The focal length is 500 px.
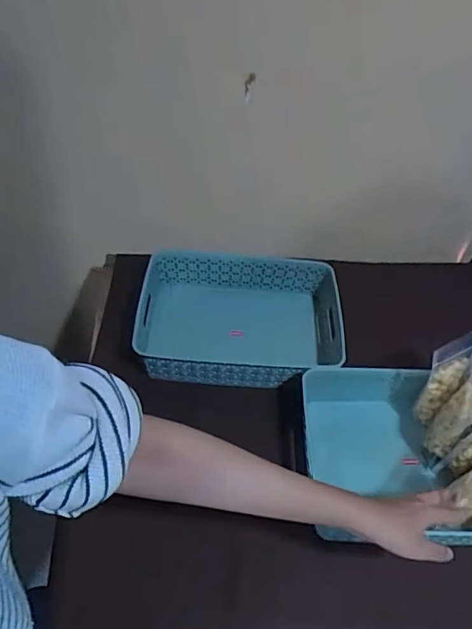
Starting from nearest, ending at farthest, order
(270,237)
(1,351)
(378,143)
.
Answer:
(1,351) < (378,143) < (270,237)

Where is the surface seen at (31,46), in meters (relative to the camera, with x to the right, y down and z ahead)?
(-0.299, -0.393, 0.730)

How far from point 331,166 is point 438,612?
71.6cm

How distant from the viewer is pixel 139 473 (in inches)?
16.18

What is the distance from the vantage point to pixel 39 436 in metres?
0.307

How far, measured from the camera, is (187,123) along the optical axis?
0.771 meters

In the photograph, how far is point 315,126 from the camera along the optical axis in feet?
2.431

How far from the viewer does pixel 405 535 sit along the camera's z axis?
48.0 centimetres

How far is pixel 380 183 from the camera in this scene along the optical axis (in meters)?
0.874

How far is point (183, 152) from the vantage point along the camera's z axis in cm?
85.6

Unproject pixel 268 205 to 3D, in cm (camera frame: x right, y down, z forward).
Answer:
(6.5, -21.6, 98.6)

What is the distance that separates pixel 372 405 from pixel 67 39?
68.4 cm

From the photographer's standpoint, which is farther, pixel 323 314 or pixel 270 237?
pixel 270 237

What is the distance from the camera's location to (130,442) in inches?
14.02

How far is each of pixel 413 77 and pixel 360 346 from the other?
1.956ft

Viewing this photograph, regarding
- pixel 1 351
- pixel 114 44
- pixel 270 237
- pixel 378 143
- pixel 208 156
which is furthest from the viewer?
pixel 270 237

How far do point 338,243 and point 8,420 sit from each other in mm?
869

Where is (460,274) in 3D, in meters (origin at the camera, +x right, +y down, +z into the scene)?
(0.462, -0.082, 1.027)

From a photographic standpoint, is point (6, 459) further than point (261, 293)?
No

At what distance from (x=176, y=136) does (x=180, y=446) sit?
0.552 m

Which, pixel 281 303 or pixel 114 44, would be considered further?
pixel 281 303

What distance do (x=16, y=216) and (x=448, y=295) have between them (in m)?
0.941

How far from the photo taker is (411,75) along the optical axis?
1.921ft
